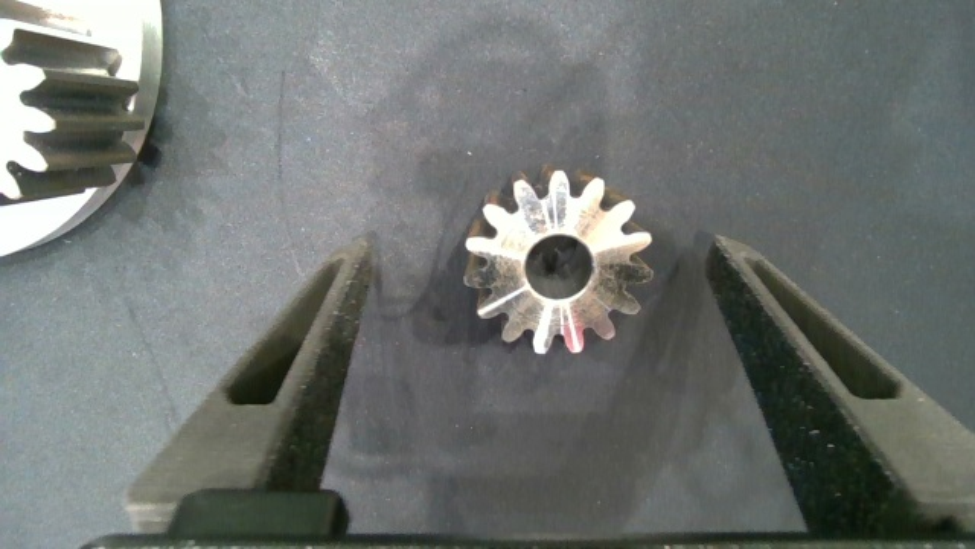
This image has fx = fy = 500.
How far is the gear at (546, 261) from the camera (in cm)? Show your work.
True span ≈ 3.9 cm
Edges: (469, 261), (642, 261)
Span in pixels = 642 − 469 = 173 px
Depth = focal length × true span ÷ span in pixels = 500 × 3.9 ÷ 173 = 11.3 cm
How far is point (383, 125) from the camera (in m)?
0.125
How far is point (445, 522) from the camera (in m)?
0.162
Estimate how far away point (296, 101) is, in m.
0.124
